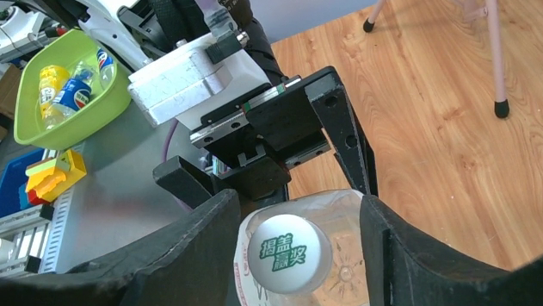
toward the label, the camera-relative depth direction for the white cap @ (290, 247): farther
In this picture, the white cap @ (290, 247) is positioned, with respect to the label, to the right.
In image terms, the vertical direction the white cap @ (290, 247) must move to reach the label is up.
